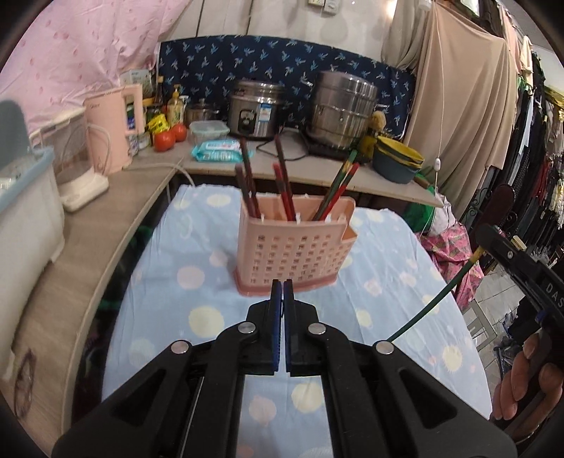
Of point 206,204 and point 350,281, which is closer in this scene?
point 350,281

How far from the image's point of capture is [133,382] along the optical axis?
0.041 metres

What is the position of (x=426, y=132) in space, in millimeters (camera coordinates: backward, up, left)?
(-963, 555, -836)

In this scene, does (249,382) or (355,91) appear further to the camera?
(355,91)

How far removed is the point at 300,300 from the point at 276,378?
0.138 m

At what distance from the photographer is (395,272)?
434mm

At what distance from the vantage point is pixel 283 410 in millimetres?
201

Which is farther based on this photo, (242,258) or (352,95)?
(352,95)

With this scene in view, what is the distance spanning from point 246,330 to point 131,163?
67.8 cm

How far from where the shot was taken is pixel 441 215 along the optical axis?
0.899 metres

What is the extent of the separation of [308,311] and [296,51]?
117.8 cm

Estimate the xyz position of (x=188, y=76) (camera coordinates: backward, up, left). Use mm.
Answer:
(-867, 815, 502)

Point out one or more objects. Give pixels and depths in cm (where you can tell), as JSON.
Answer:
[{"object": "rice cooker", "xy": [255, 111], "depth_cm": 77.6}, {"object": "plastic bin", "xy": [24, 211]}, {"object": "pink perforated utensil holder", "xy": [294, 243], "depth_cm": 28.0}, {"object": "pink kettle", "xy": [112, 130], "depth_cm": 40.5}, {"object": "steel steamer pot", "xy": [345, 109], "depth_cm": 71.9}, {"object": "counter", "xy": [317, 169], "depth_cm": 74.0}]

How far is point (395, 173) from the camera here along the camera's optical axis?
79.1 cm

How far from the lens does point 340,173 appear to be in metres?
0.316

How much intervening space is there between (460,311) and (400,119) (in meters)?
1.038

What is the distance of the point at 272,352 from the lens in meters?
0.069

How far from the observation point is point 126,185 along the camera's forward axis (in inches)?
17.15
